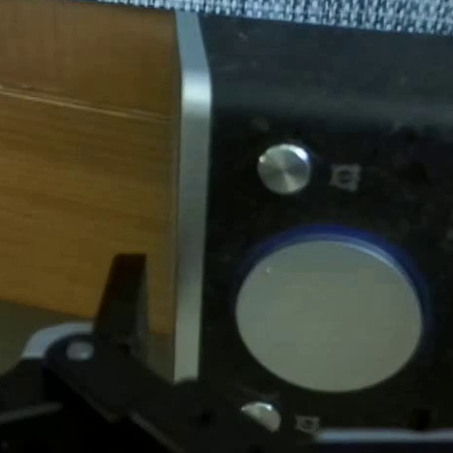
Q: Does the metallic strip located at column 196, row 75 appear to the left or to the right of the pale round button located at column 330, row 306 in the frame?
A: left
Q: Is the pale round button skinnier than 0.091 meters?
A: yes
Q: Determine whether the metallic strip is down or up from the pale round button in the image.
A: up
